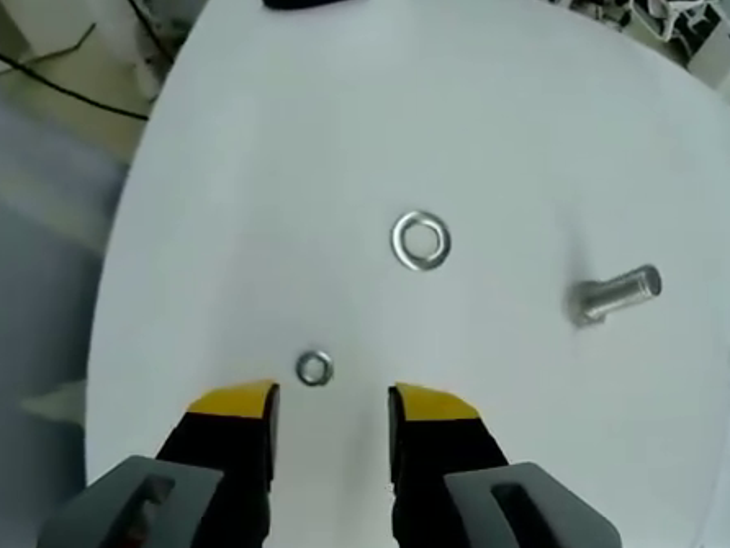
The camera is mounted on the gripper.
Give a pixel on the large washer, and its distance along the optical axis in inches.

(x=421, y=241), 7.7 in

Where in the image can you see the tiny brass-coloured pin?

No tiny brass-coloured pin in view.

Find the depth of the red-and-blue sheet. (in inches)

Not visible.

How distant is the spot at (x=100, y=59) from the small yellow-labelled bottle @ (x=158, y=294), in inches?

Not in this picture.

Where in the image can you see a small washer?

(x=315, y=367)

